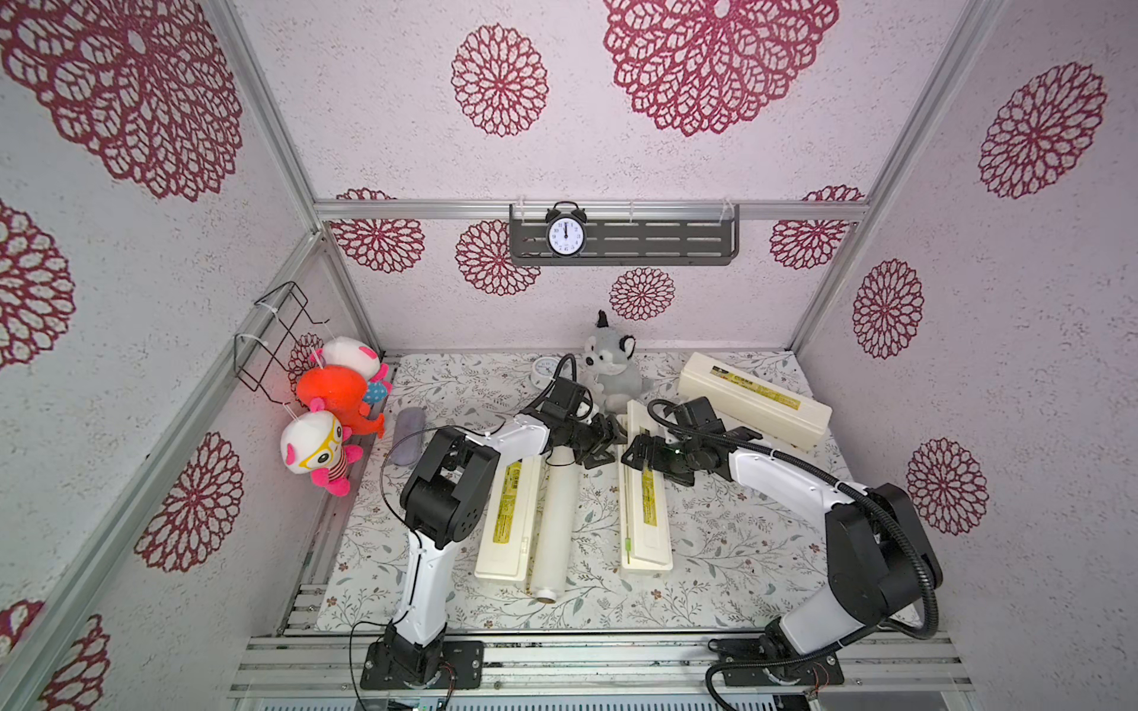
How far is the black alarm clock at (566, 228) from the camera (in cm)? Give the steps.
Actual size ≈ 12.0 cm
Endpoints: (566, 199), (566, 256)
Size in pixels = 256 - 199 = 57 px
Focal length ≈ 440 px
Depth = focal length · actual size / size in pixels = 440 · 12.0 / 57 = 92.6 cm
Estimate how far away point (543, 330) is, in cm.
123.0
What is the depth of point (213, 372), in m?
0.69
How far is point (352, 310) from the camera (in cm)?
113.0
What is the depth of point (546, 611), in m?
0.82
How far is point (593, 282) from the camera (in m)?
1.12
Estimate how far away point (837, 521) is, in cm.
46.4
